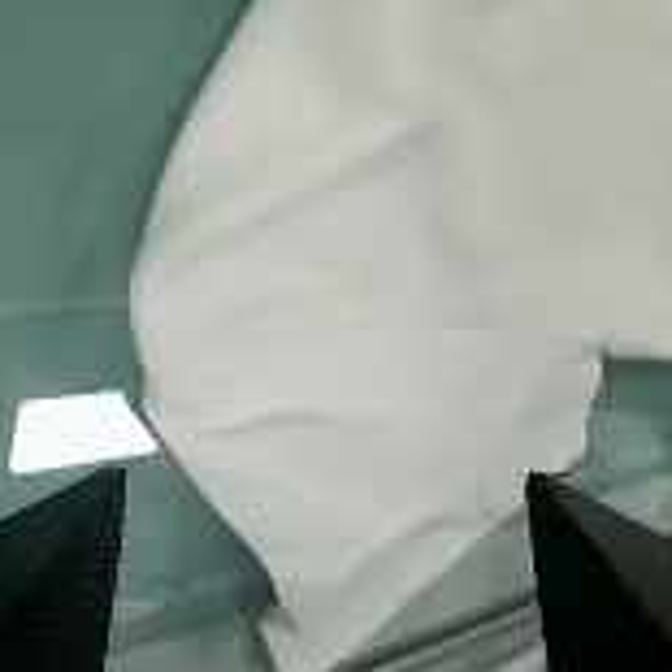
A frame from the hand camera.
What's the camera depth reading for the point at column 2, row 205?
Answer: ~25.0 cm.
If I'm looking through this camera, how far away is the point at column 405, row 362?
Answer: ~35.8 cm.
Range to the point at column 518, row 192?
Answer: ~36.3 cm.
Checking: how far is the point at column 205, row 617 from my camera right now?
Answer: ~35.2 cm.
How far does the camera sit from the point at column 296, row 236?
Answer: ~30.6 cm.
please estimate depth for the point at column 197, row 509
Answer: ~32.9 cm.
